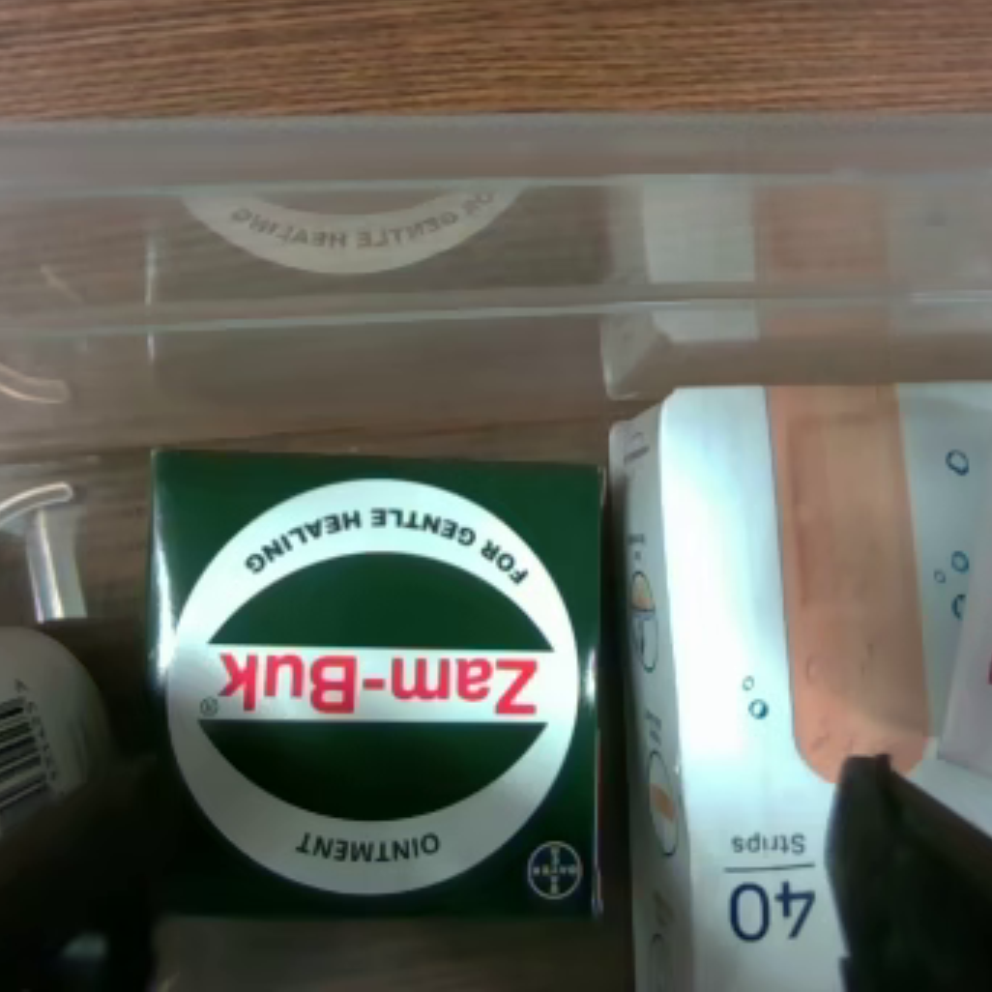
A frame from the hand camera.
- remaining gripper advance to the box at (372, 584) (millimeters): 38
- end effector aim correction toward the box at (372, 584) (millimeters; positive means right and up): [-17, +2]
